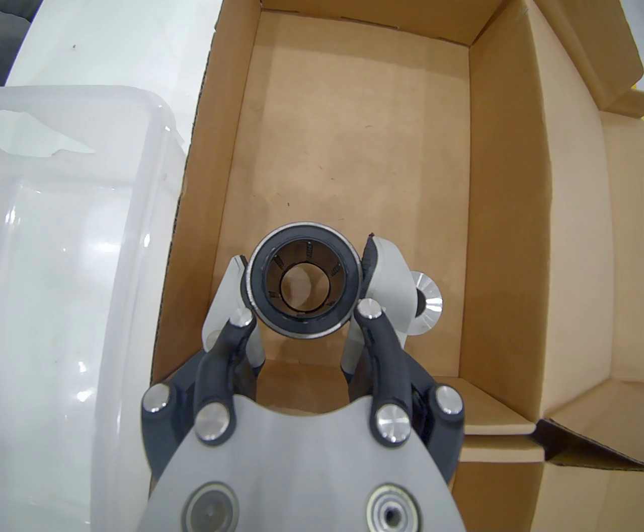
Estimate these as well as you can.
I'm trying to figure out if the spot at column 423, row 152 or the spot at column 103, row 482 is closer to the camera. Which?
That's the spot at column 103, row 482.
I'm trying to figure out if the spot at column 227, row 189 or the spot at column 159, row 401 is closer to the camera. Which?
That's the spot at column 159, row 401.
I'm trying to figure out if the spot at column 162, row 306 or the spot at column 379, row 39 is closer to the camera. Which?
That's the spot at column 162, row 306.
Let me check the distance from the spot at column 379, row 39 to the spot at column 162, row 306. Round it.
approx 28 cm
